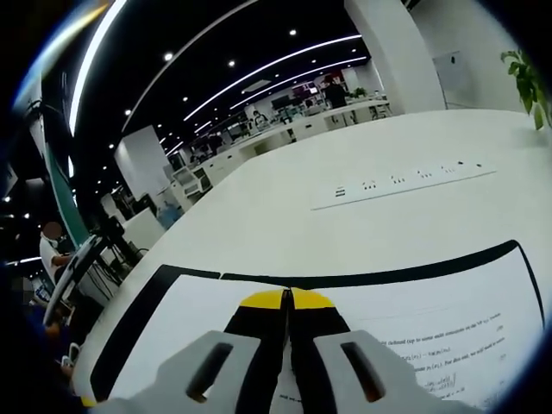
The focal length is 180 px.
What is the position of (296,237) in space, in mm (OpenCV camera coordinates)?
(14, 28, 199)

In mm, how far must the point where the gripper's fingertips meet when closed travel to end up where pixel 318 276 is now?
30

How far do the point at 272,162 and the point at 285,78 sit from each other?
6059mm

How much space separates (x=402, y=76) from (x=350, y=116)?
7.850 feet

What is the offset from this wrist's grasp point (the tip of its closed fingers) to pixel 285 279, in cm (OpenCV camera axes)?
(-0.2, -0.3, 2.7)

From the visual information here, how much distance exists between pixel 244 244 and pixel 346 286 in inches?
5.83

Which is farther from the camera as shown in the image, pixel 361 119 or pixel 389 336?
pixel 361 119

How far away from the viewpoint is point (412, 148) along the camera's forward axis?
269 mm

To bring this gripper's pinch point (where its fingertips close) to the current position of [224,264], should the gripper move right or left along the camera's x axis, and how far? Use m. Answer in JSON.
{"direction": "left", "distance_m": 0.076}

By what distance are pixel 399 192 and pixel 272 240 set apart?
0.17m

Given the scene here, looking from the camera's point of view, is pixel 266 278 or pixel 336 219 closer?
pixel 266 278

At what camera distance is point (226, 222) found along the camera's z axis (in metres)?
0.32

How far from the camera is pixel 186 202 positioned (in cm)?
295.2

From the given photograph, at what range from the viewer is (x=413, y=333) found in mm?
62

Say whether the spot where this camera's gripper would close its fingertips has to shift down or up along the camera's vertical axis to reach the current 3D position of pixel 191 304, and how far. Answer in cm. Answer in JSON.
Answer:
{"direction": "down", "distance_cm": 3.7}

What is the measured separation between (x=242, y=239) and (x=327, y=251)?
0.13 m

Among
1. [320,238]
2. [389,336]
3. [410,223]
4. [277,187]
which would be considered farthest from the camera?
[277,187]

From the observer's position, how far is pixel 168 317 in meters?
0.15

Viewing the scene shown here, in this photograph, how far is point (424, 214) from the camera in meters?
0.14

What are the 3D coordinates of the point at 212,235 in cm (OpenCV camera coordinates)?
(-12.2, 4.0, 29.8)

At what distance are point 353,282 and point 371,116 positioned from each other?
4.64 metres

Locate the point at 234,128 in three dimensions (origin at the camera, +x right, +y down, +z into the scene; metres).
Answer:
(-1.490, -2.547, 4.993)

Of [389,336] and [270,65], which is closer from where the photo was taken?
[389,336]

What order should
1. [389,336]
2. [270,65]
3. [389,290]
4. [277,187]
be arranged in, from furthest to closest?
[270,65]
[277,187]
[389,290]
[389,336]

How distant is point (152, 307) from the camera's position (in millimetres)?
179

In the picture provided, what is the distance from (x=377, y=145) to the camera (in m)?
0.35

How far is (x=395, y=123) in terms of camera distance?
0.48 m
